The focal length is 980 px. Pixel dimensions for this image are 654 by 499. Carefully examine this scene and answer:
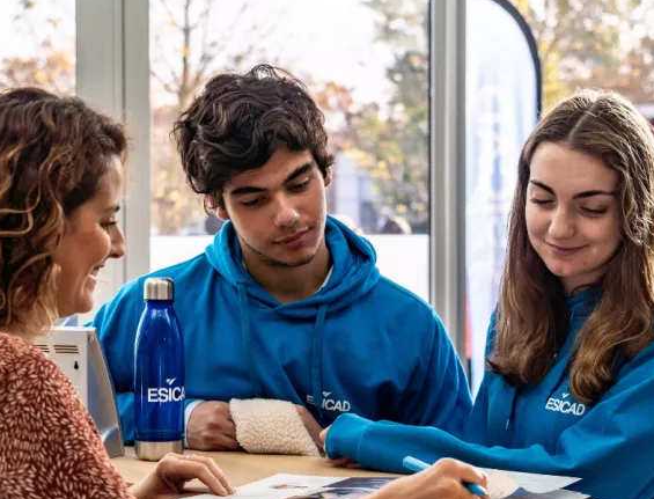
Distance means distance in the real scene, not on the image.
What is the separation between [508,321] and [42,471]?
116 centimetres

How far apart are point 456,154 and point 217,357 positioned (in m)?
1.47

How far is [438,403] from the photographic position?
2.14 metres

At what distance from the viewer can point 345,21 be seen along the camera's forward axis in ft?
11.1

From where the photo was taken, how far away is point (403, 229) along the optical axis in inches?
137

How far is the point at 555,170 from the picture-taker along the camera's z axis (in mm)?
1819

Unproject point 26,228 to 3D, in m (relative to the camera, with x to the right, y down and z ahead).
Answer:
(-0.37, -0.03, 1.19)

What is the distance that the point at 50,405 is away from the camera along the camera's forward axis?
1066 mm

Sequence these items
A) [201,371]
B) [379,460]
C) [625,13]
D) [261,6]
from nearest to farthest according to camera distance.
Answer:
[379,460]
[201,371]
[261,6]
[625,13]

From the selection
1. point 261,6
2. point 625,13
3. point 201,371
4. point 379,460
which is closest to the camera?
point 379,460

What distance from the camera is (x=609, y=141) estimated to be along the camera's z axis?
1795 mm

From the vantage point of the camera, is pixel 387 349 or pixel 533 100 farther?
pixel 533 100

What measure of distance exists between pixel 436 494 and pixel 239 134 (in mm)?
1045

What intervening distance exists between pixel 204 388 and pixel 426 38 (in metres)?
1.79

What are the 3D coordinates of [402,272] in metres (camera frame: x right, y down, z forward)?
(0.26, 0.08, 3.42)

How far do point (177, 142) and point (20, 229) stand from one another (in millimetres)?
1100

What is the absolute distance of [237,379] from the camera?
6.92 ft

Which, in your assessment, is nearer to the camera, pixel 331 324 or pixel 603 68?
pixel 331 324

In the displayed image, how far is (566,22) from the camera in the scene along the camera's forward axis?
6015 mm

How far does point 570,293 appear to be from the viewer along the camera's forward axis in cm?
194

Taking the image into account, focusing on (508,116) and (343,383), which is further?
(508,116)

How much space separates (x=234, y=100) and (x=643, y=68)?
4710 millimetres

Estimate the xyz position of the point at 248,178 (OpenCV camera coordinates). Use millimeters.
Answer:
(-166, -149, 2053)
